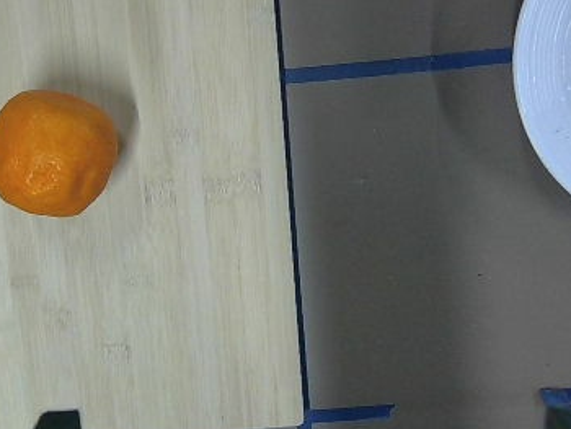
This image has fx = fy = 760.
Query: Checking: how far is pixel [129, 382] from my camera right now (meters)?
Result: approx. 0.514 meters
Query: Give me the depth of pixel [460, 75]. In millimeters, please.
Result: approx. 494 millimeters
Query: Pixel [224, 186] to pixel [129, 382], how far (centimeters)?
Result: approx. 14.8 centimeters
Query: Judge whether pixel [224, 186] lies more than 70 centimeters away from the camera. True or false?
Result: false
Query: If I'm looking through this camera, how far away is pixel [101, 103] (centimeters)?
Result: approx. 47.3 centimeters
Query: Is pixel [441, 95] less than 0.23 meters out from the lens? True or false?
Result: false
